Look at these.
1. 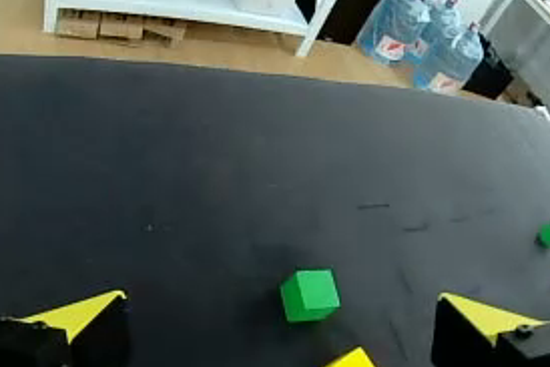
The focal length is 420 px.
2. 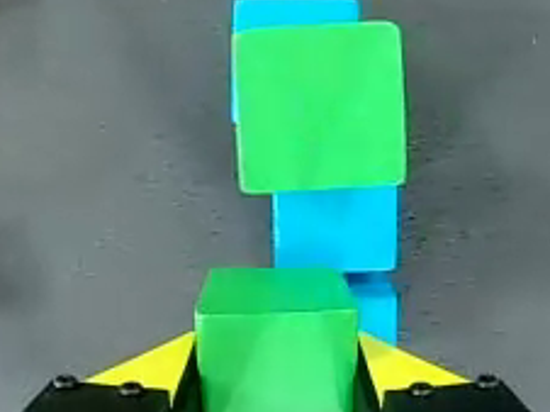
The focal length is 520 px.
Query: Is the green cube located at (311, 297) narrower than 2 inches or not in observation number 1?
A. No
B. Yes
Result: B
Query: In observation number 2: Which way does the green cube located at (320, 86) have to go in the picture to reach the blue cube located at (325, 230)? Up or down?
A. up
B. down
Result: B
